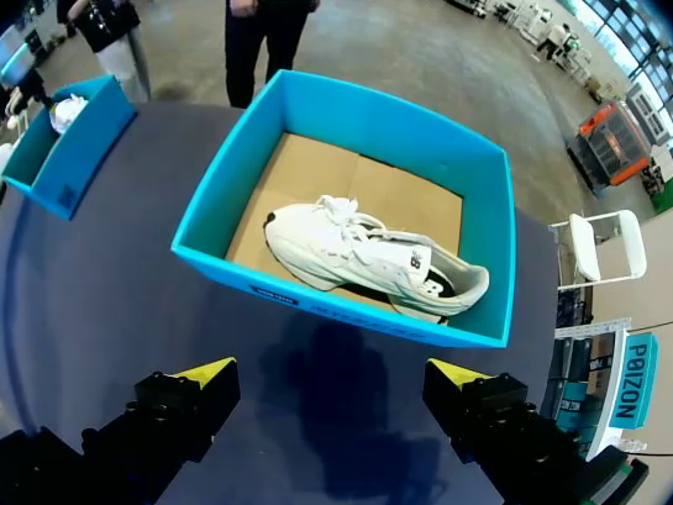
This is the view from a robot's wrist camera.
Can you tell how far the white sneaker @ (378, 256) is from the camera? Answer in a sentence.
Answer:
I'd estimate 28.8 cm.
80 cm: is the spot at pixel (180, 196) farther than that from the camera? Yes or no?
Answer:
no
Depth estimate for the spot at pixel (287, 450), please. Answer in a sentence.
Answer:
It's 28.6 cm away.
